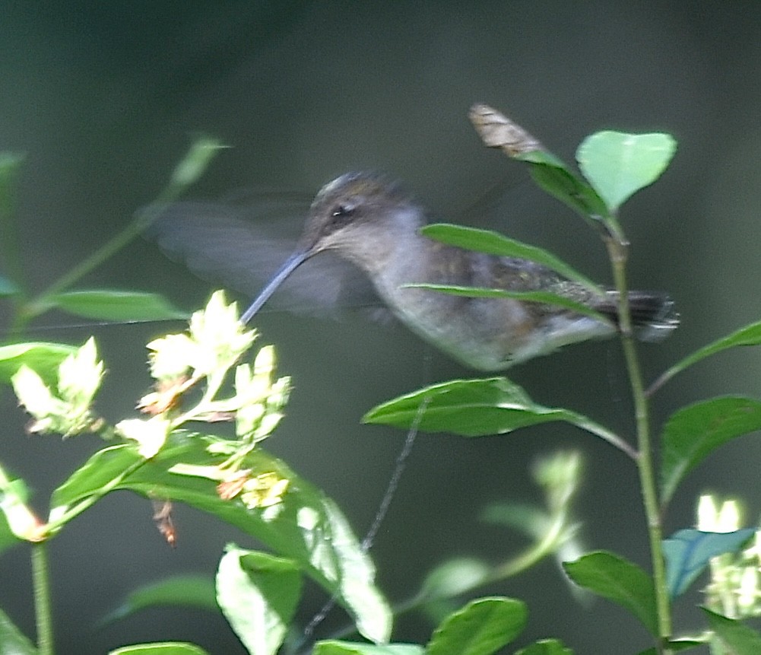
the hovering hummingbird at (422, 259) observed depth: 349 millimeters
